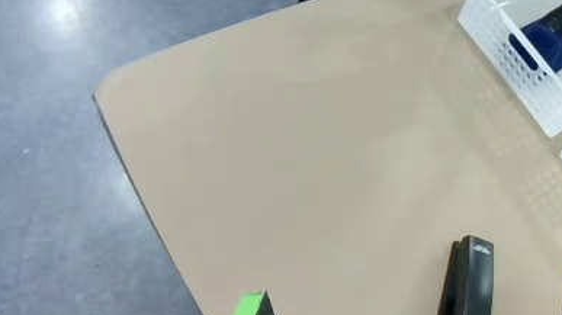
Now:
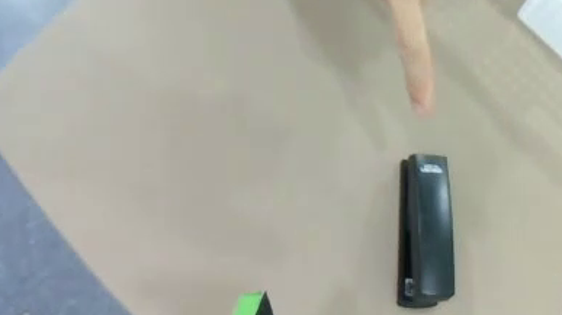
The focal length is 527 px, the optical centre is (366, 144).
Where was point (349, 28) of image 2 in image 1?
[430, 129]
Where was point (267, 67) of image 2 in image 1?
[361, 140]
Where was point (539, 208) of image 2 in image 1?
[553, 309]
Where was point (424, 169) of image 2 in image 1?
[476, 247]
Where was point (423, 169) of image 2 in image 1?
[474, 247]
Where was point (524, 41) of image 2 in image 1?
out of view
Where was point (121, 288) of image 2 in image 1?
[192, 281]
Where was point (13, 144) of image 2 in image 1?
[124, 130]
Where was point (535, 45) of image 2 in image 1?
out of view
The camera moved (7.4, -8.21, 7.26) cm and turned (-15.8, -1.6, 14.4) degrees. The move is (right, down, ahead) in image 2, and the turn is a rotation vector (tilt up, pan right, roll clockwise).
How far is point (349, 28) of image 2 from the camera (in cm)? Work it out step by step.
Match in image 1: (430, 129)
Lens distortion: small
Corrected for the turn = (430, 129) rotated by (15.8, 1.6, -14.4) degrees = (424, -39)
Parallax in x = 424 - 349 = 75 px
Pixels from centre = 424 - 366 = 58 px
Depth = (focal length * move right - pixels from centre * move ahead) / parallax = (527 * 7.4 - 58 * 7.26) / 75 = (3899.8 - 421.08) / 75 = 3478.72 / 75 = 46.4 cm
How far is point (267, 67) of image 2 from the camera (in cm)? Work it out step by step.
Match in image 1: (361, 140)
Lens distortion: small
Corrected for the turn = (361, 140) rotated by (15.8, 1.6, -14.4) degrees = (356, -8)
Parallax in x = 356 - 267 = 89 px
Pixels from centre = 356 - 366 = -10 px
Depth = (focal length * move right - pixels from centre * move ahead) / parallax = (527 * 7.4 - (-10) * 7.26) / 89 = (3899.8 - (-72.6)) / 89 = 3972.4 / 89 = 44.6 cm
